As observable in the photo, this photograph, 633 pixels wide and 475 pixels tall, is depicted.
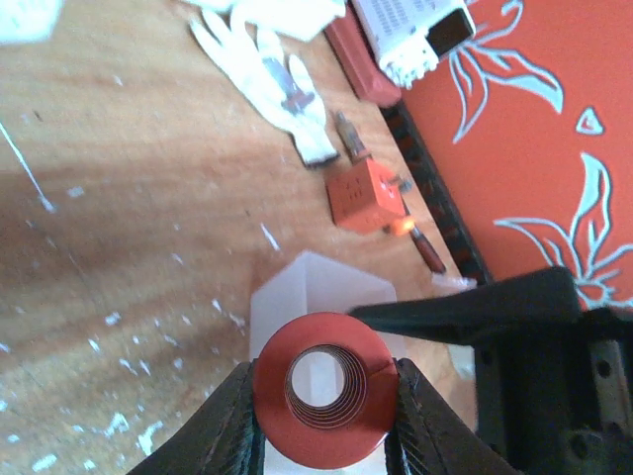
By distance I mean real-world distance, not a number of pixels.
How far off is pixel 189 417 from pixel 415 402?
0.215 metres

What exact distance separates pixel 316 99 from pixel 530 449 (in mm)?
435

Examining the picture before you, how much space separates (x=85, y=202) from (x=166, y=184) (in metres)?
0.063

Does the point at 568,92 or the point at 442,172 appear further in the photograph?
the point at 442,172

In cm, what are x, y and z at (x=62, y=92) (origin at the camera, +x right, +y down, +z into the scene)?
(-18.0, -10.4, 26.4)

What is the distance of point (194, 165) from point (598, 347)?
297 mm

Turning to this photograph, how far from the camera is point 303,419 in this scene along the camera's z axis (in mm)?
82

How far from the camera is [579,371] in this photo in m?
0.144

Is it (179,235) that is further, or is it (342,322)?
(179,235)

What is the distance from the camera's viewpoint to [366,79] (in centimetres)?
60.1

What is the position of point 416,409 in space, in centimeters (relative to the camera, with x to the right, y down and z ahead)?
(1.6, 2.8, 6.6)

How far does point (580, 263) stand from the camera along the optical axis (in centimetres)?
61.5

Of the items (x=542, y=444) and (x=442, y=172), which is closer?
(x=542, y=444)

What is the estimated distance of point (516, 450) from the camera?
0.512ft

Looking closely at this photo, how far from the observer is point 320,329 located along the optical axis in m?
0.085

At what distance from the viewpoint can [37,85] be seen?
0.828 ft

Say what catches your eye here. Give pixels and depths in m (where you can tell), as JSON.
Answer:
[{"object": "pale plastic tub", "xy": [316, 286]}, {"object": "red spring", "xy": [327, 341], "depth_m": 0.084}]

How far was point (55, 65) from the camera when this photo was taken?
268mm
